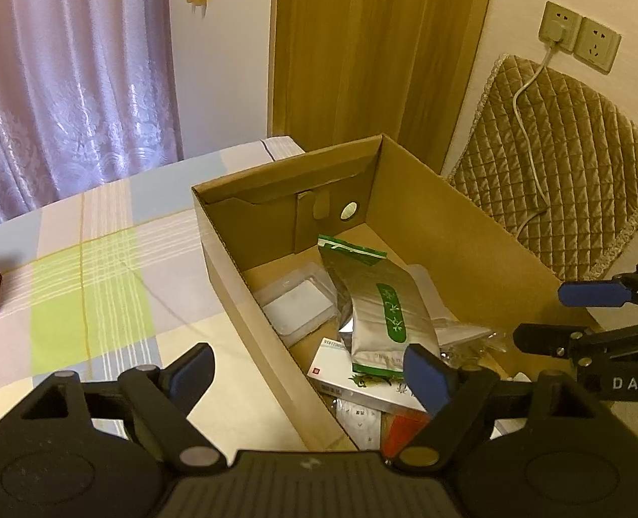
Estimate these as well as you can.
Could you estimate how far the spot at pixel (587, 346) is from the camera in cm? Roughly is fine. Answer in a sentence. The spot at pixel (587, 346) is at a depth of 15cm.
Which one is deeper in the image, the spot at pixel (303, 410) or the spot at pixel (448, 353)? Answer in a sentence. Comparing the spot at pixel (303, 410) and the spot at pixel (448, 353), the more distant object is the spot at pixel (448, 353).
Say the depth of the spot at pixel (202, 65). (in cm) Roughly is fine. Answer in a sentence. The estimated depth of the spot at pixel (202, 65) from the camera is 81cm.
